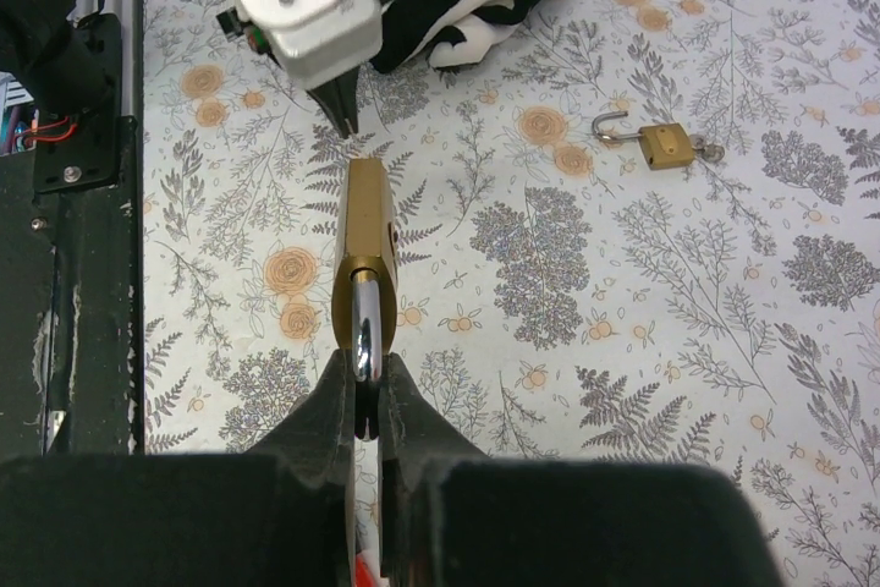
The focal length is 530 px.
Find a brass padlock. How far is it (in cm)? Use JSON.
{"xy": [671, 147], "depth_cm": 40.5}
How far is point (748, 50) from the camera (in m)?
0.450
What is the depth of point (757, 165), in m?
0.406
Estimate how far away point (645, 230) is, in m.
0.392
